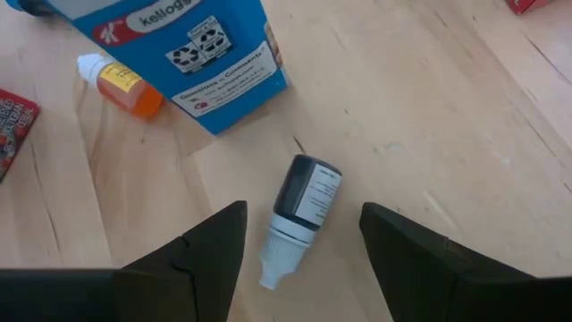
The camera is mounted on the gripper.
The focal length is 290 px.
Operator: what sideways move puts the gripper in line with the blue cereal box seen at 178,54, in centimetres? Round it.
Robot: left: 4
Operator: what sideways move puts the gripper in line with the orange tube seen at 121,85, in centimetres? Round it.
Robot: left: 8
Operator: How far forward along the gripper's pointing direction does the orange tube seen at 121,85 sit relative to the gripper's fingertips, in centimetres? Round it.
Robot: 3
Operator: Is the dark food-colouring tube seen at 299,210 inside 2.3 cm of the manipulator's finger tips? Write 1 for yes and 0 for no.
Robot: 1
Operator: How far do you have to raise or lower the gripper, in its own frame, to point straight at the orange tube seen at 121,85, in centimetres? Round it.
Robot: up: 4
